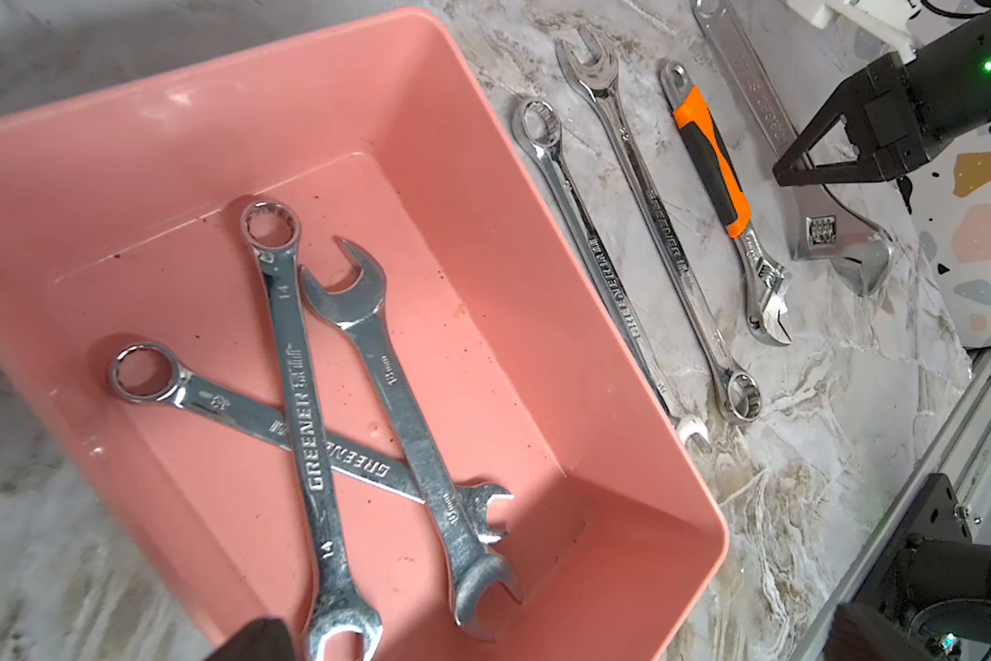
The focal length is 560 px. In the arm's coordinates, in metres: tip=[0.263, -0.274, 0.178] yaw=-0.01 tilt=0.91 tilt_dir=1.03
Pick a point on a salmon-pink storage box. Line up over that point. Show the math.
Salmon-pink storage box: pixel (507, 342)
Spot straight below the gripper: (348, 556)
Error right in the picture ≈ 0.060 m
Error up in the picture ≈ 0.087 m
Picture right, in the arm's axes = (cos(yaw), sin(yaw)) = (cos(-0.01), sin(-0.01)) = (1.000, -0.010)
Picture up, in the arm's axes = (-sin(yaw), cos(yaw)) = (0.010, 1.000)
Move = error right × picture right + error up × picture up = 0.060 × (1.000, -0.010) + 0.087 × (0.010, 1.000) = (0.061, 0.086) m
New position = tip + move = (0.263, -0.274) + (0.061, 0.086) = (0.324, -0.188) m
Distance to move = √(0.061² + 0.086²) = 0.105 m
Lined up to begin with (within 0.02 m)? 0.105 ≥ 0.02, so no
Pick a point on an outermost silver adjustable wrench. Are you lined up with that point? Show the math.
Outermost silver adjustable wrench: pixel (821, 228)
Spot straight below the gripper: (348, 556)
Error right in the picture ≈ 0.349 m
Error up in the picture ≈ 0.217 m
Picture right, in the arm's axes = (cos(yaw), sin(yaw)) = (cos(-0.01), sin(-0.01)) = (1.000, -0.010)
Picture up, in the arm's axes = (-sin(yaw), cos(yaw)) = (0.010, 1.000)
Move = error right × picture right + error up × picture up = 0.349 × (1.000, -0.010) + 0.217 × (0.010, 1.000) = (0.351, 0.214) m
New position = tip + move = (0.263, -0.274) + (0.351, 0.214) = (0.614, -0.060) m
Distance to move = √(0.351² + 0.214²) = 0.411 m
Lined up (within 0.02 m)? 0.411 ≥ 0.02, so no
